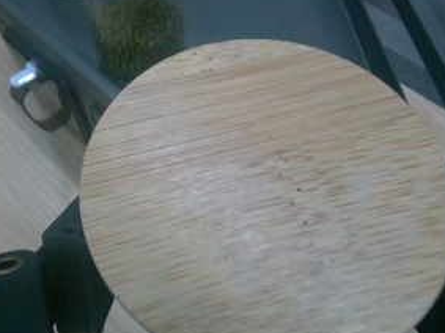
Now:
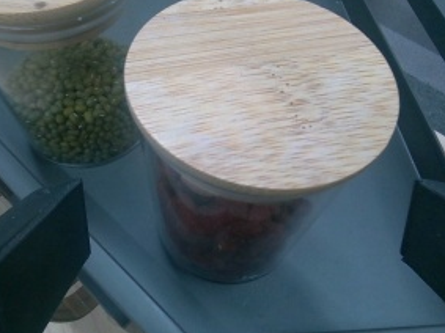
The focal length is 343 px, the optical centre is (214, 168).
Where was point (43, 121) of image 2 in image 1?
[121, 46]
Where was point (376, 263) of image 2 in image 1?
hidden
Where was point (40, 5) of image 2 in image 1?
out of view
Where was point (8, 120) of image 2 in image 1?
[84, 55]
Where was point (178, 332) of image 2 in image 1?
hidden
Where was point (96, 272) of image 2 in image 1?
hidden
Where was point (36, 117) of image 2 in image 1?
[116, 43]
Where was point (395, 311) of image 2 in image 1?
hidden
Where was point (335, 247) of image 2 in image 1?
hidden
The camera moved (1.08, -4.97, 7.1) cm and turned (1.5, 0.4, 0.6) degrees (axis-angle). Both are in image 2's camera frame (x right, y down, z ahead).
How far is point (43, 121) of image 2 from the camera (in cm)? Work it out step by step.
Same point in image 1: (121, 46)
Lens distortion: small
Without the rotation = (121, 46) rotated by (-1.5, -0.4, -0.6) degrees = (118, 57)
Shift in x = 118 - 43 = 75 px
Pixels from centre = 118 - 214 = -96 px
Depth = (focal length * move right - pixels from centre * move ahead) / shift = (343 * 1.08 - (-96) * 7.1) / 75 = (370.44 - (-681.6)) / 75 = 1052.04 / 75 = 14.0 cm
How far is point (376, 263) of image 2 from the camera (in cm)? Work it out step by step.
Same point in image 1: hidden, so can't triangulate
Estimated depth ~ 15.1 cm
